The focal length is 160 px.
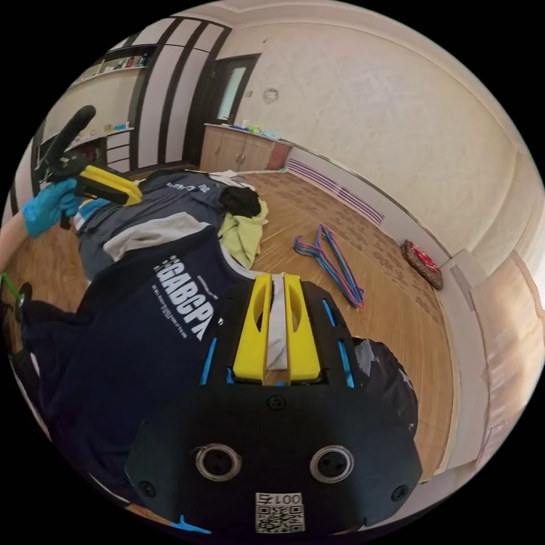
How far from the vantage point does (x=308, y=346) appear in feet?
0.23

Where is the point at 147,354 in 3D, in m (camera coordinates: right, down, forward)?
(-0.227, 0.139, 0.212)

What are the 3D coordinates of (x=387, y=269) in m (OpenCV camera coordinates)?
(0.723, -0.045, 0.862)

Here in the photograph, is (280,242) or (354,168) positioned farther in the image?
(354,168)

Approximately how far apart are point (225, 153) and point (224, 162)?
0.11 metres

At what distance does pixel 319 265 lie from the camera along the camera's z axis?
599 millimetres

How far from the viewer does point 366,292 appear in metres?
0.61

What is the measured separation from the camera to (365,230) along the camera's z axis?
119.7 cm

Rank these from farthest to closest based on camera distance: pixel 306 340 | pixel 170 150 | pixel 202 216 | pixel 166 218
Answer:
pixel 170 150 → pixel 202 216 → pixel 166 218 → pixel 306 340

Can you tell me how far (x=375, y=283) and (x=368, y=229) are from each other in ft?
2.66

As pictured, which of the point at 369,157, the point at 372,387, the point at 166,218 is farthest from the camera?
the point at 369,157

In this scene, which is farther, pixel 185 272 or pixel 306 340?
pixel 185 272

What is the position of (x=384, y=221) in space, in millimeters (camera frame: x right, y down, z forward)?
(1203, -602, 1432)

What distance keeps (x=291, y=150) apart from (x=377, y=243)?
1423 millimetres

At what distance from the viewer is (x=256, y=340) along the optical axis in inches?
2.79

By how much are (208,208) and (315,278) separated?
425 millimetres

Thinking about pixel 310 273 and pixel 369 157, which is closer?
pixel 310 273

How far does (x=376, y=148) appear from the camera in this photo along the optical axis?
3.609ft

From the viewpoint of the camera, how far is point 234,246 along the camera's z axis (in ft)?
1.52

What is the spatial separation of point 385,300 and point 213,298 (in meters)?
0.72

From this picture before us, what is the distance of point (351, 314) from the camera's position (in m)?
0.49

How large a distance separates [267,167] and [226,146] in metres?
0.63

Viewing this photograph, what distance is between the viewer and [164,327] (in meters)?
0.26
